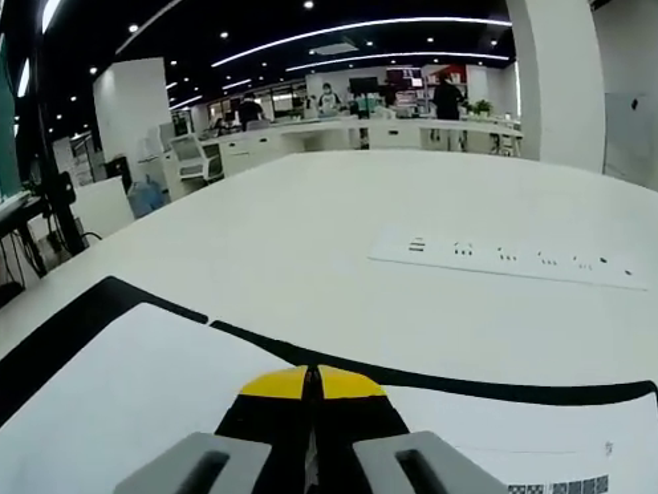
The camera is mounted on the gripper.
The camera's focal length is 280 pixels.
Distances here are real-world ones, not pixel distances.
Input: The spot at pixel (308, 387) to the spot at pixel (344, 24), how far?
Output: approximately 522.9 centimeters
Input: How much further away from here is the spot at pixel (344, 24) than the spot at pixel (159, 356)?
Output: approximately 351.5 centimeters
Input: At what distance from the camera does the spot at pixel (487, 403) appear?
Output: approximately 9.2 centimeters
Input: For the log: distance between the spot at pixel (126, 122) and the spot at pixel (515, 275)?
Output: approximately 486.3 centimeters
